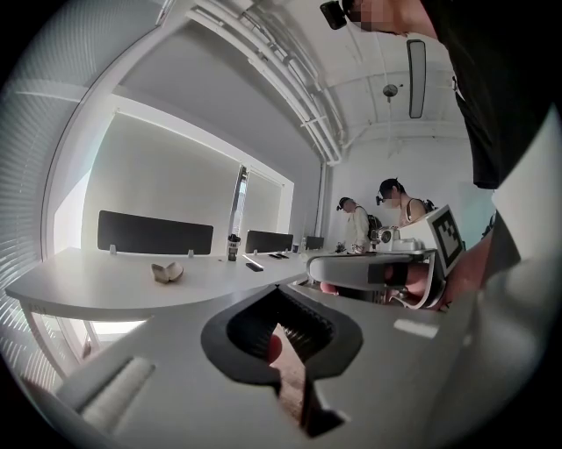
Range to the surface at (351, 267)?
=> 11.4 centimetres.
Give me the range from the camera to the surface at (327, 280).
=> 12.7 centimetres.
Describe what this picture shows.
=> A fisheye view from a gripper shows a bright white room with a long white table along the windows, a few small items on the table, and people wearing head-mounted gear on the right.
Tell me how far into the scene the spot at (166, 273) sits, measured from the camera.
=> 49.8 centimetres.
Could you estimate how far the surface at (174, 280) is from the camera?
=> 48.1 centimetres.
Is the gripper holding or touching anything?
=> No object can be clearly seen held in the black gripper jaws.
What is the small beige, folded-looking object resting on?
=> The white table
